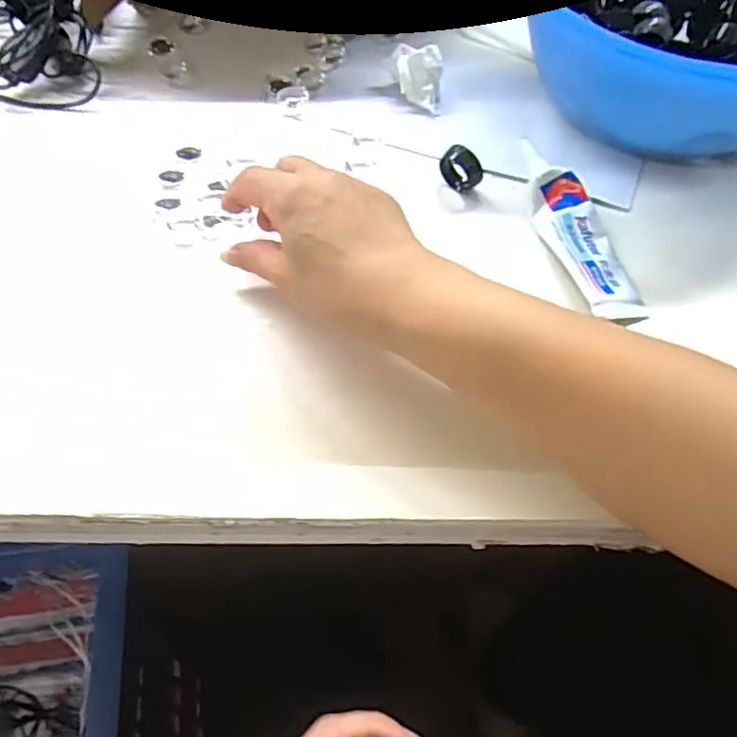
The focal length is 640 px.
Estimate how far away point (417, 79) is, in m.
0.437
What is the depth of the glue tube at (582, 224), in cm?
37.9
